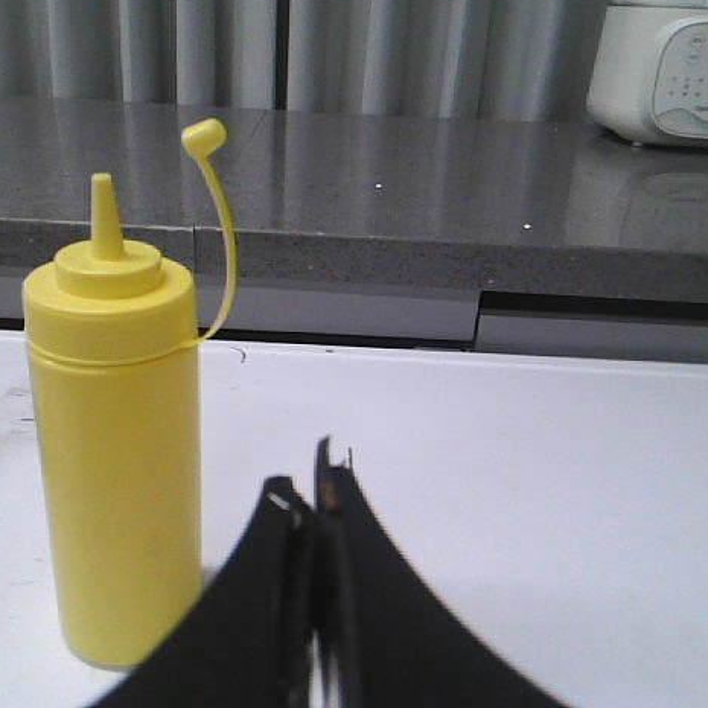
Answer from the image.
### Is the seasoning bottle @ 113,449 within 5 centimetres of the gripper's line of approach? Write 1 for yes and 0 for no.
0

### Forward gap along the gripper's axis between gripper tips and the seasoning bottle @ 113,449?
Something like 13.8 centimetres.

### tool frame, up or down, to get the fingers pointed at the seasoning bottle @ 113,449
It's down in the gripper's frame.

